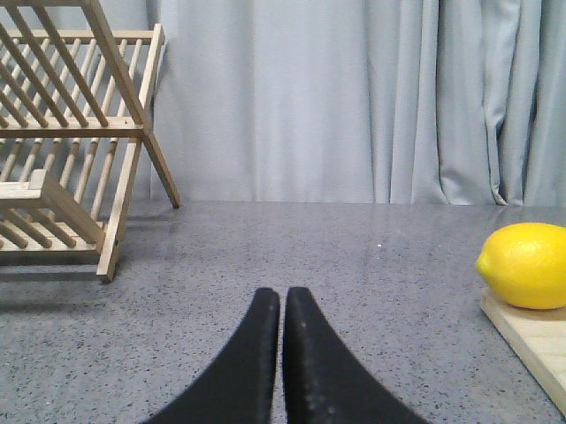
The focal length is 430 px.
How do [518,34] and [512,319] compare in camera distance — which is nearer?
[512,319]

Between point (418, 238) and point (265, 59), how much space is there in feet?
1.236

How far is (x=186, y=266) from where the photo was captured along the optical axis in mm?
469

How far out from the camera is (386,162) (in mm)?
714

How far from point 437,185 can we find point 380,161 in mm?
99

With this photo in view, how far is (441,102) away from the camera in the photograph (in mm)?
686

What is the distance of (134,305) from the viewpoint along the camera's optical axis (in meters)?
0.387

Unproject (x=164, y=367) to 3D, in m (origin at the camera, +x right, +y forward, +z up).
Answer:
(-0.082, 0.300, -0.119)

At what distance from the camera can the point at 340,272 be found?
45.3 cm

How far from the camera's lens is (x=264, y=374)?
0.245ft

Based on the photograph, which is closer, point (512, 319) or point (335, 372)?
point (335, 372)

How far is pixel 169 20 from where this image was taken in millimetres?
664

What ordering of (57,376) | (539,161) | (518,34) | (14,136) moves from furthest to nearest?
1. (539,161)
2. (518,34)
3. (14,136)
4. (57,376)

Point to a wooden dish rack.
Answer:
(72, 140)

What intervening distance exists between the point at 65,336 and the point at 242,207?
0.384 metres

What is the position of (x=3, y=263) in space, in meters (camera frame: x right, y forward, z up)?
(-0.304, 0.479, -0.076)

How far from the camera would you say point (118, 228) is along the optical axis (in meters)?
0.455

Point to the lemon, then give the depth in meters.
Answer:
(525, 266), 0.312 meters

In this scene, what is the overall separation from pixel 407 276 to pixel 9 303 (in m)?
0.373
